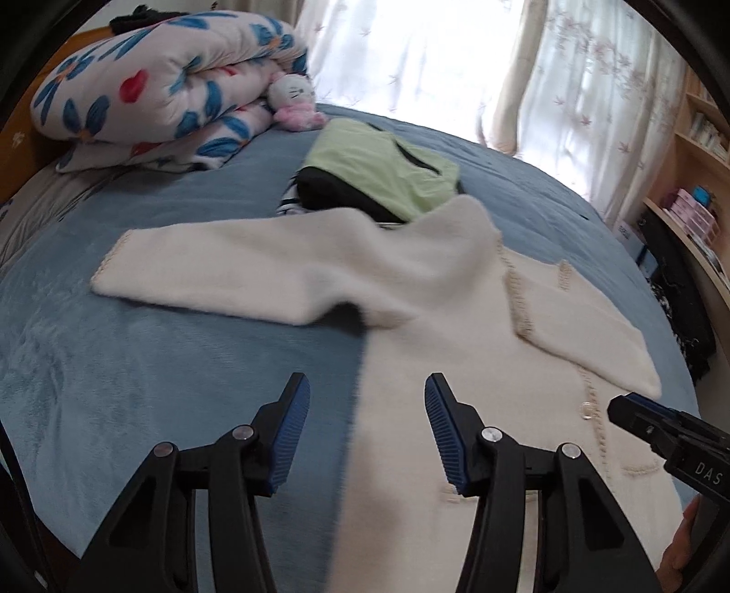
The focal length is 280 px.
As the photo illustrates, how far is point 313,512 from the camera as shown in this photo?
0.516 feet

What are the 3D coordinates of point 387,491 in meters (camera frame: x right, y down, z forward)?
(0.017, 0.128, 0.169)

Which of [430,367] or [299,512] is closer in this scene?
[299,512]

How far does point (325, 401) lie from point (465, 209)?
0.996 ft

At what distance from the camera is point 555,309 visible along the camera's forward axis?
360mm

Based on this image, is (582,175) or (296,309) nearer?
(296,309)

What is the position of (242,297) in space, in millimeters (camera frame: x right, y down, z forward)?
(-122, -13, 269)

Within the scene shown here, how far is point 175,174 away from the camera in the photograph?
0.456 metres

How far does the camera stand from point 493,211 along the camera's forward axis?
0.555 m

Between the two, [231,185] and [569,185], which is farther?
[569,185]

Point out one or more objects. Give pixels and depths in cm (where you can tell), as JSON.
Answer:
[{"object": "green garment", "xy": [388, 164], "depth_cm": 41.5}, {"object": "rolled floral quilt", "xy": [160, 91]}, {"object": "cream fuzzy cardigan", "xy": [456, 292], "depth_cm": 32.2}, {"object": "blue bed cover", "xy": [137, 365], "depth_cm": 19.4}, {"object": "plush cat", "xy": [294, 101], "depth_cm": 61.2}]

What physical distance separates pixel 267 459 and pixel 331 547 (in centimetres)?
13.9

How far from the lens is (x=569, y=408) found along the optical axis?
245mm

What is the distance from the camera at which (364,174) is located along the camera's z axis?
14.79 inches

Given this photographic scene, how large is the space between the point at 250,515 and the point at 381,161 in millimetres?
464

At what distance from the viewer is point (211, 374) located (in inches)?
8.41

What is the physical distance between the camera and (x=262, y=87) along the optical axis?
54.8cm

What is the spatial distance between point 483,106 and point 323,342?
1269mm
